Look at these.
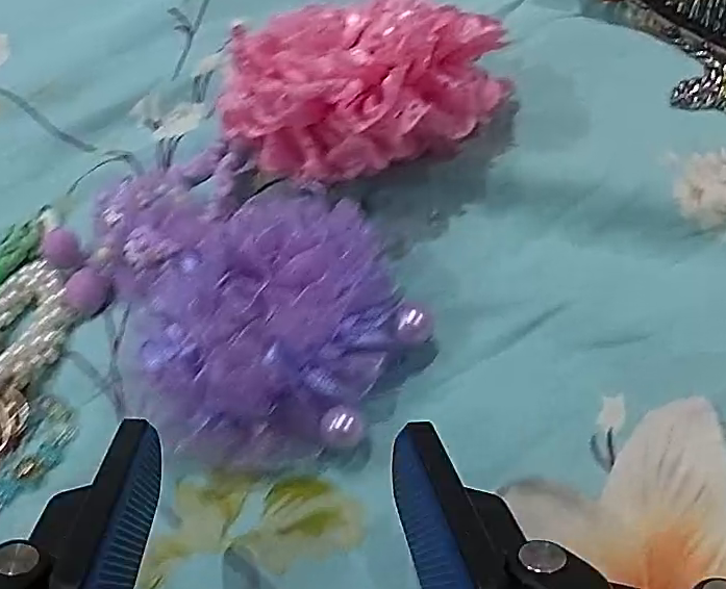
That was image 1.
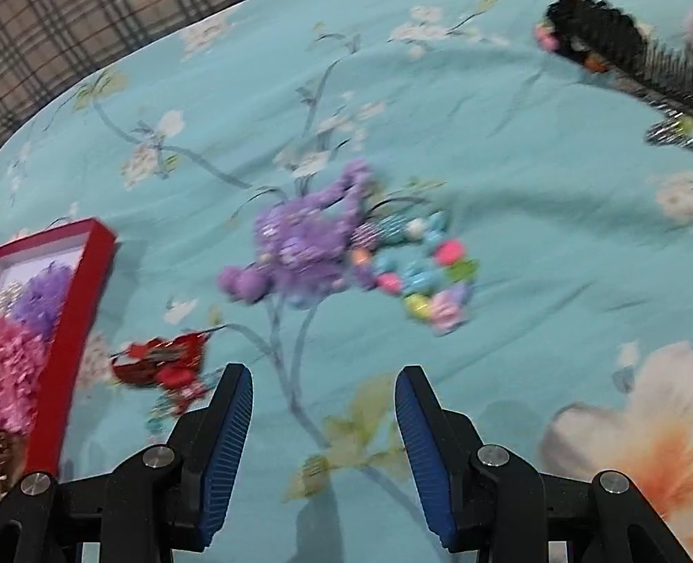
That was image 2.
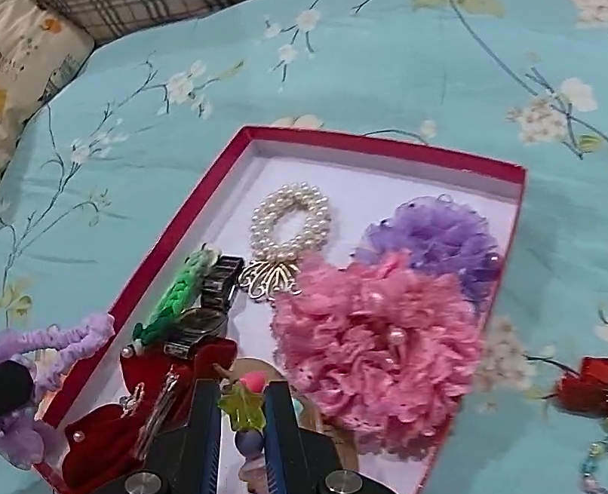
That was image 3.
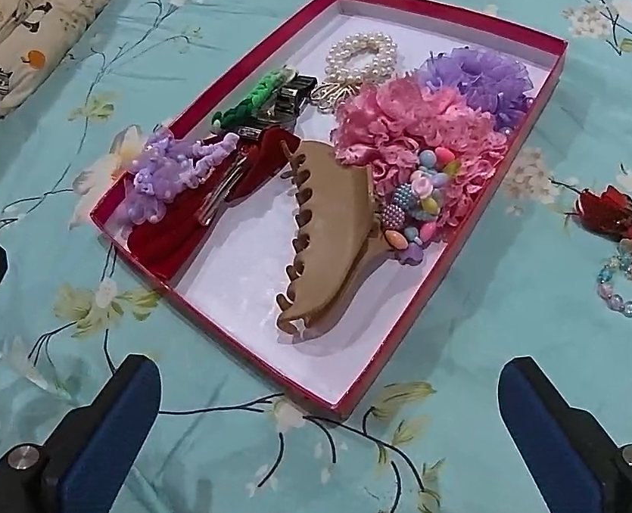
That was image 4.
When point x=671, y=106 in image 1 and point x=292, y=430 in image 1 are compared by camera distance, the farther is point x=671, y=106 in image 1.
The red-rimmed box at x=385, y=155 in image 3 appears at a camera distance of 0.303 m.
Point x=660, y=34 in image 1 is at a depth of 0.210 m.
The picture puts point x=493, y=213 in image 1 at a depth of 0.187 m.
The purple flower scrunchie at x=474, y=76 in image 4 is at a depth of 0.269 m.
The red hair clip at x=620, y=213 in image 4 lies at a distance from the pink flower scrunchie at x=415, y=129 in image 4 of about 0.125 m.
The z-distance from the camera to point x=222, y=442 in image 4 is 0.209 m.
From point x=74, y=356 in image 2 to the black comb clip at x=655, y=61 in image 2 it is 0.414 m.
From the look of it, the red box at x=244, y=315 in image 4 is 0.250 m from the camera.
